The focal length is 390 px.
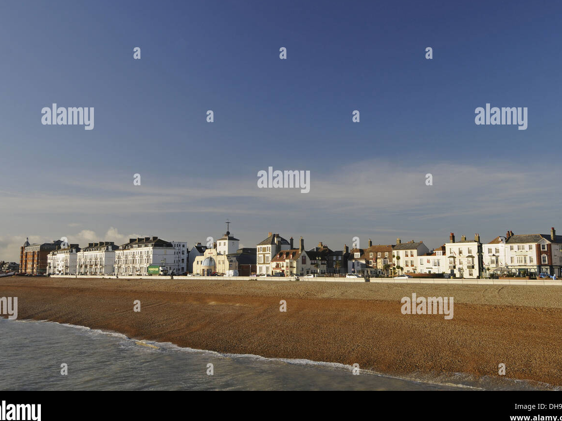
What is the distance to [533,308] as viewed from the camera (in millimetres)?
32330

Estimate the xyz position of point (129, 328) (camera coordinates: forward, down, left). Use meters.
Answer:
(35.72, 10.83, 13.93)

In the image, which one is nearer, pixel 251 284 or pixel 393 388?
pixel 393 388

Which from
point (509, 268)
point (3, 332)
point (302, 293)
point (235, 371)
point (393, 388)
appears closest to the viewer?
point (393, 388)

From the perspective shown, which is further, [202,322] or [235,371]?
[202,322]

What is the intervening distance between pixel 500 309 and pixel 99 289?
6877 cm

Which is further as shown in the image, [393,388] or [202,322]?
[202,322]

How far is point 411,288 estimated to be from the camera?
4520 centimetres

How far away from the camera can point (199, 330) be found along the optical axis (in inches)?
1286

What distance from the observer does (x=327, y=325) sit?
31489mm

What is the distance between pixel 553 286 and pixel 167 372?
126 feet

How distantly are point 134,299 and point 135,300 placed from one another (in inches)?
67.5

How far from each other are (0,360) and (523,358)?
31.3m

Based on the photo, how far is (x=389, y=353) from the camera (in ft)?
76.4

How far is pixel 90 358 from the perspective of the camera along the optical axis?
24.8m

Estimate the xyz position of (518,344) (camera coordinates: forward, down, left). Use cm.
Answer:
(2317, 803, -1425)

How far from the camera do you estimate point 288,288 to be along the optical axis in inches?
2123

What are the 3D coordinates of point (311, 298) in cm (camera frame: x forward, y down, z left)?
(4597, 1049, -359)

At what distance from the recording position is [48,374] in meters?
21.4

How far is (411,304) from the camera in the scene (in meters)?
38.7

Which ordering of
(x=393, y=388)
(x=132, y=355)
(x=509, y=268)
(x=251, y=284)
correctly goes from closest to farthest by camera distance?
(x=393, y=388) < (x=132, y=355) < (x=251, y=284) < (x=509, y=268)

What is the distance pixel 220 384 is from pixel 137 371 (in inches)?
224

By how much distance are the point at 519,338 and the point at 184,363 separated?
2087 centimetres
